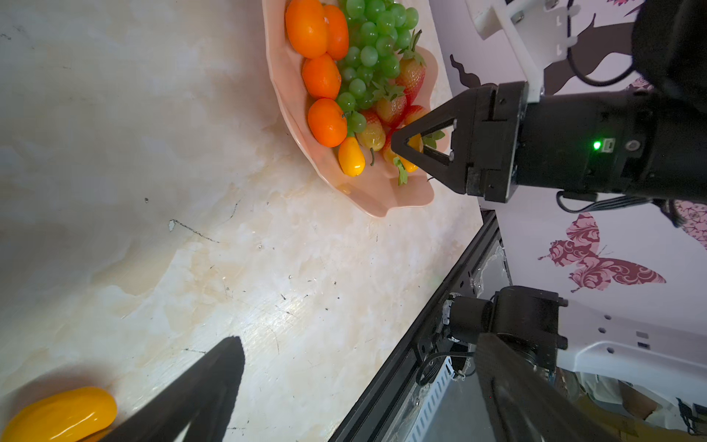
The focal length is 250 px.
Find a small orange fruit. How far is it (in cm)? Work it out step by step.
Pixel: (327, 125)
Opposite edges: (311, 130), (343, 114)
Size in pixels = √((343 - 311)² + (130 - 114)²) = 36 px
Actual size ≈ 3.4 cm
Distance = focal length × actual size / size in pixels = 250 × 3.4 / 36 = 23.6 cm
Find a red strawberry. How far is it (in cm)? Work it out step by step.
Pixel: (371, 139)
Opposite edges: (368, 148), (375, 112)
Size in pixels = √((375 - 368)² + (148 - 112)²) = 37 px
Actual size ≈ 3.9 cm
Distance = focal length × actual size / size in pixels = 250 × 3.9 / 37 = 26.4 cm
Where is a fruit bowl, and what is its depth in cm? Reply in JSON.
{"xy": [374, 190], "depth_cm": 26.7}
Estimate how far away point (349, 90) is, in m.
0.261
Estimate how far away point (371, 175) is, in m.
0.283
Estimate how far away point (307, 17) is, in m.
0.196
